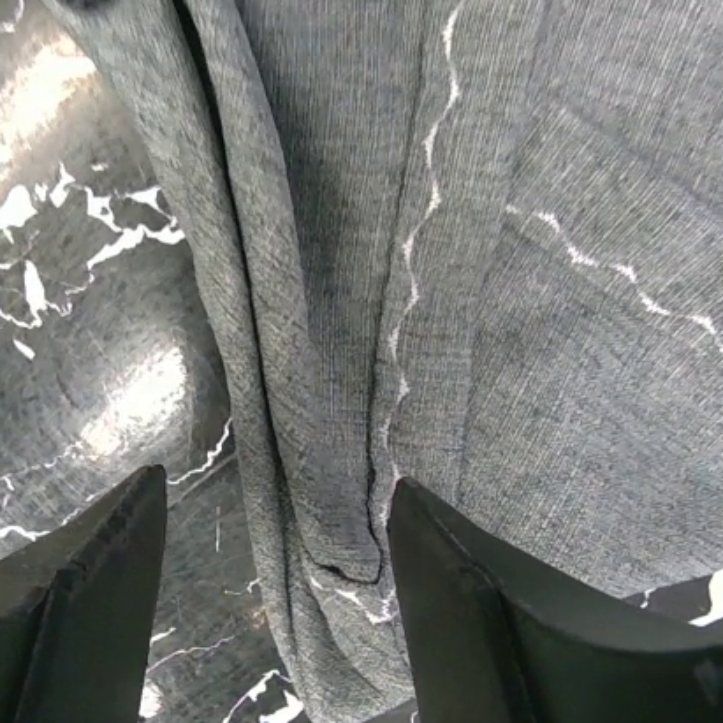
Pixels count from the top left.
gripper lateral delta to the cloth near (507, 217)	right: 5.9 centimetres
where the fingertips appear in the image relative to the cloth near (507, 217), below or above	below
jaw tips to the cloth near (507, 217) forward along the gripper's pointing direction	6.3 centimetres
